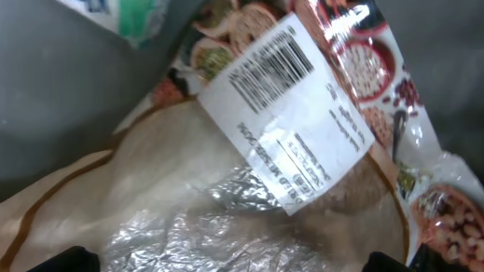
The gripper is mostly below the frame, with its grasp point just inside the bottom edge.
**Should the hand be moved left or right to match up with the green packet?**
The green packet? left.

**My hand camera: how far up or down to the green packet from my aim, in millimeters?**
Offset is 69 mm up.

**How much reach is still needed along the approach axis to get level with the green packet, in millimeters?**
That'd be 63 mm.

